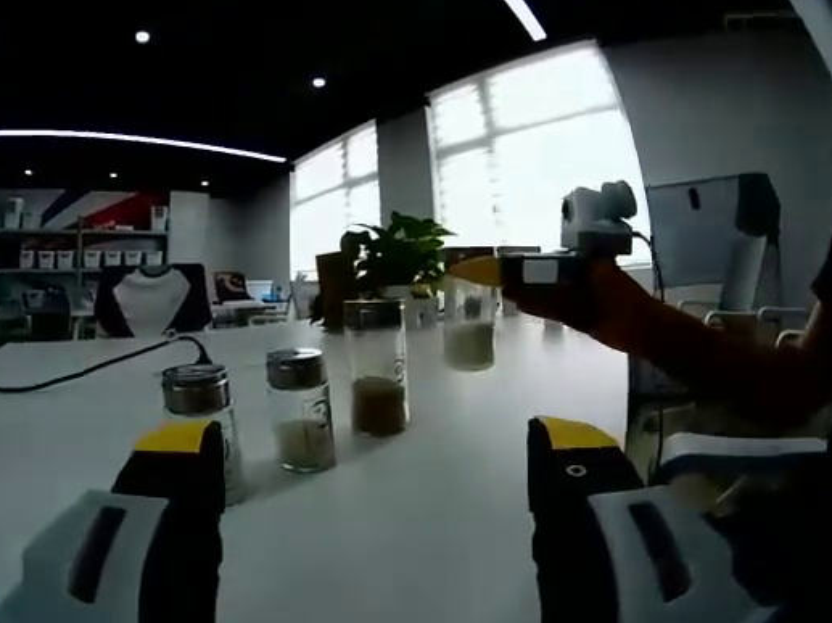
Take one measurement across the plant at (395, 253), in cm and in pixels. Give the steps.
Actual size ≈ 31.0 cm
Opposite edges: (343, 252), (439, 255)
Size in pixels = √((439 − 343)² + (255 − 252)²) = 96 px
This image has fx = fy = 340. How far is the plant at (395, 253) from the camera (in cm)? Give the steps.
Depth = focal length × actual size ÷ size in pixels = 340 × 31.0 ÷ 96 = 109.8 cm
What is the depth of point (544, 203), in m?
2.211
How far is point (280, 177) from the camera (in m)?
4.575
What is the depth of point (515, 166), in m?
2.355
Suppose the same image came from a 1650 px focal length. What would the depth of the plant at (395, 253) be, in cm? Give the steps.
Depth = focal length × actual size ÷ size in pixels = 1650 × 31.0 ÷ 96 = 532.8 cm
